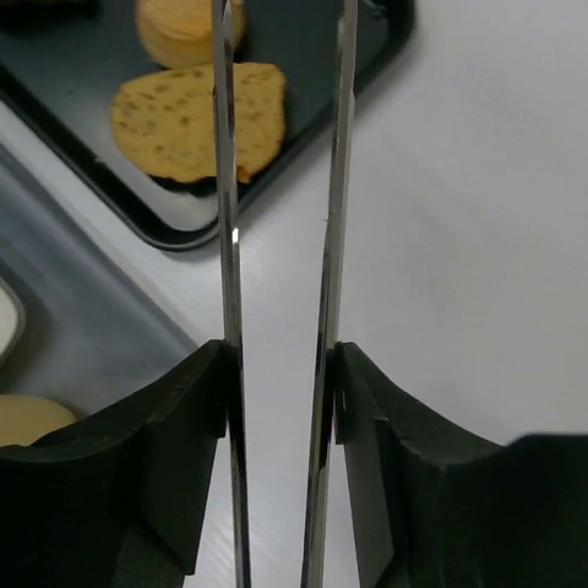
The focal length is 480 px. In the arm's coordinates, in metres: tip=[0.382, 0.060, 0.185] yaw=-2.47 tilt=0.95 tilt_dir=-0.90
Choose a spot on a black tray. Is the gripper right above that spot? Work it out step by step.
Black tray: pixel (56, 61)
Spot straight below the gripper: (295, 338)
Error right in the picture: about -0.167 m
Error up in the picture: about 0.192 m
Picture right, in the arm's axes = (cos(yaw), sin(yaw)) = (cos(-2.47), sin(-2.47)) = (-0.783, -0.622)
Picture up, in the arm's axes = (-sin(yaw), cos(yaw)) = (0.622, -0.783)
Move = error right * picture right + error up * picture up = -0.167 * (-0.783, -0.622) + 0.192 * (0.622, -0.783) = (0.250, -0.046) m
Goal = tip + move = (0.382, 0.060) + (0.250, -0.046) = (0.632, 0.014) m
Distance to move = sqrt(0.250^2 + (-0.046)^2) = 0.254 m
Lined up (within 0.02 m)? 0.254 >= 0.02, so no
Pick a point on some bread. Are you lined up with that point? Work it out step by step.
Bread: pixel (162, 110)
Spot straight below the gripper: (295, 338)
Error right in the picture: about -0.084 m
Error up in the picture: about 0.145 m
Picture right, in the arm's axes = (cos(yaw), sin(yaw)) = (cos(-2.47), sin(-2.47)) = (-0.783, -0.622)
Picture up, in the arm's axes = (-sin(yaw), cos(yaw)) = (0.622, -0.783)
Move = error right * picture right + error up * picture up = -0.084 * (-0.783, -0.622) + 0.145 * (0.622, -0.783) = (0.156, -0.061) m
Goal = tip + move = (0.382, 0.060) + (0.156, -0.061) = (0.538, -0.001) m
Distance to move = sqrt(0.156^2 + (-0.061)^2) = 0.168 m
Lined up (within 0.02 m)? 0.168 >= 0.02, so no
